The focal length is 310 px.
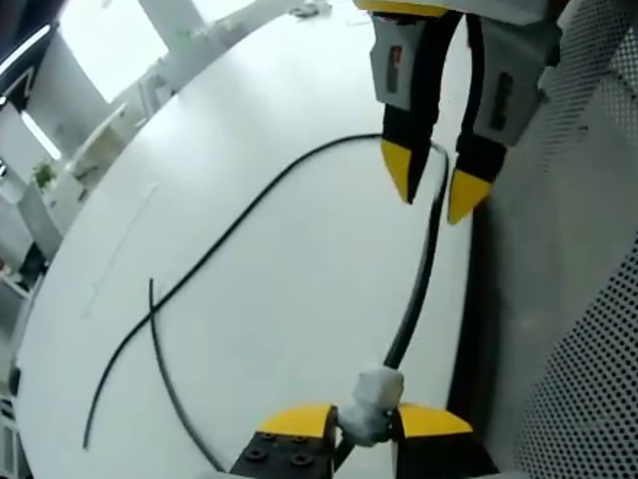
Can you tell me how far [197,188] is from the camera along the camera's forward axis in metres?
0.47

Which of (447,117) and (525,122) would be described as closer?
(525,122)

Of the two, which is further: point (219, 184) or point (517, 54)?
point (219, 184)

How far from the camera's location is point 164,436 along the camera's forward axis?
23.4cm

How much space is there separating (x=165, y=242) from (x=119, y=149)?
10.377 feet

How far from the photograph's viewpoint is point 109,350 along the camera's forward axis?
0.34m

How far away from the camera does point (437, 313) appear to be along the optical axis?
8.09 inches

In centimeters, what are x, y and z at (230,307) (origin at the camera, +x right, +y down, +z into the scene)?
(-8.9, 6.5, 29.0)

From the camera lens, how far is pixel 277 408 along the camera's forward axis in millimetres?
212

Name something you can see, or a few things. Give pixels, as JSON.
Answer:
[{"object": "white cable gland", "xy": [371, 394]}]

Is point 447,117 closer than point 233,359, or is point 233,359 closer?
point 233,359

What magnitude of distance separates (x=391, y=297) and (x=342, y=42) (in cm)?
72.2

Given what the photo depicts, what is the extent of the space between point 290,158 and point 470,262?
0.28m

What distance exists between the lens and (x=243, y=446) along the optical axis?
0.20 metres

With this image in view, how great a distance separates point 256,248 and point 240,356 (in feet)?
0.39

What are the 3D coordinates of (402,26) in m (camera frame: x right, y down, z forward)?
(0.033, -0.096, 0.109)

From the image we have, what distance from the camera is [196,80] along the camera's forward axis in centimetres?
118.3

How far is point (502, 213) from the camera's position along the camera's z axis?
0.716ft
